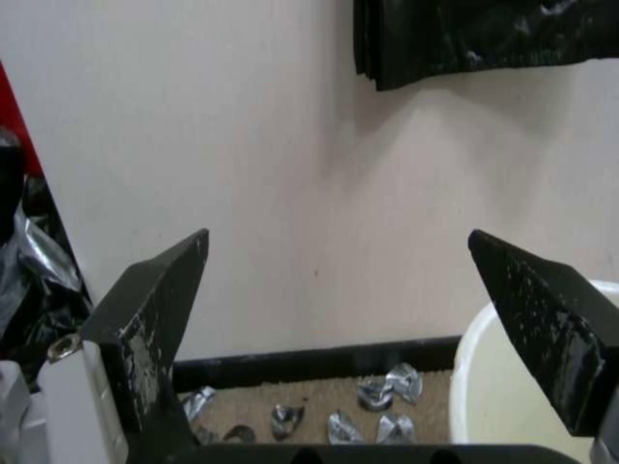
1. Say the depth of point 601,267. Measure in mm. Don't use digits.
Four hundred seventy-three millimetres
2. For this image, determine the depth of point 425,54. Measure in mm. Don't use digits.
Three hundred fifty-two millimetres
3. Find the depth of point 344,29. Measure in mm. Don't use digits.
Three hundred seventy millimetres
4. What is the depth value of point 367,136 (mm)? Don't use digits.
Four hundred fifteen millimetres
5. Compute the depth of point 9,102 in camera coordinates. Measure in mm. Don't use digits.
Four hundred thirty millimetres
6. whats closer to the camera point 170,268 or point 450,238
Point 170,268
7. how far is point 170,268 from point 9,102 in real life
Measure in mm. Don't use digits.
Five hundred twenty-two millimetres
